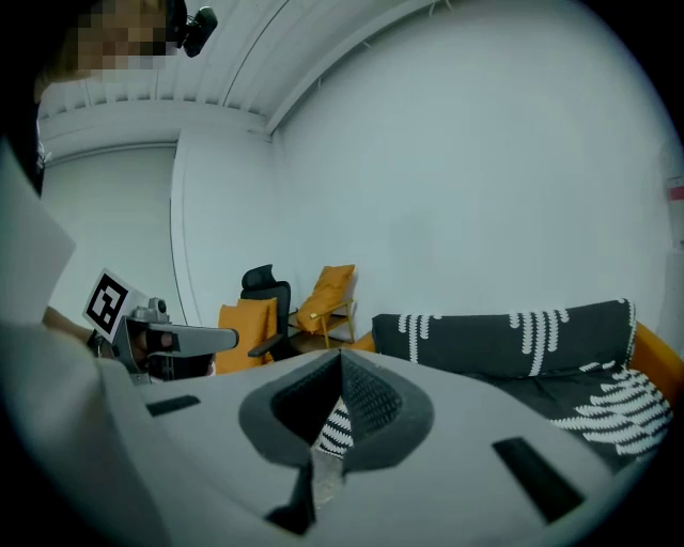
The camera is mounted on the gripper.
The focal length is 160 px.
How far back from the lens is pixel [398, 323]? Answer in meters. Close to 0.884 m.
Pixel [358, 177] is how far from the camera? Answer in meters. I'd estimate 0.951 m.
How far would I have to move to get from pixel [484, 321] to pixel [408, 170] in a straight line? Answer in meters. ~0.847 m
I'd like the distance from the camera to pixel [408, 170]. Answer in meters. I'd estimate 0.746 m.
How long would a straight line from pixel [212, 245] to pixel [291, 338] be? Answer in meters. It's about 1.016 m.
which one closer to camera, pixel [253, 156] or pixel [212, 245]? Pixel [212, 245].
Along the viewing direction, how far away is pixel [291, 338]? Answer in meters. Pixel [291, 338] sits about 1.350 m away.
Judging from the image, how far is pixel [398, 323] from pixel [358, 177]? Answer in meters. Somewhere around 0.932 m.
